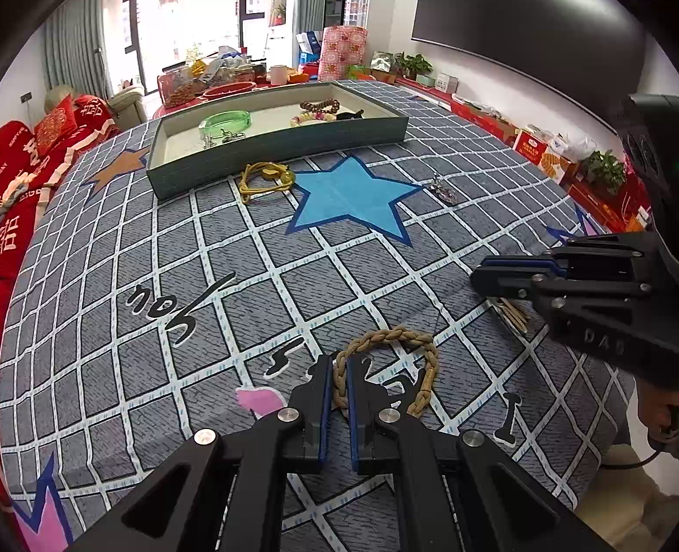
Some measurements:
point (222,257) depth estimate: 16.7 centimetres.
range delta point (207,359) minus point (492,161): -18.4 centimetres.
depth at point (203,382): 11.7 centimetres.
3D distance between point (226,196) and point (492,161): 33.7 centimetres.
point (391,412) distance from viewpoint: 7.5 centimetres.
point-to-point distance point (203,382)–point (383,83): 70.2 centimetres.
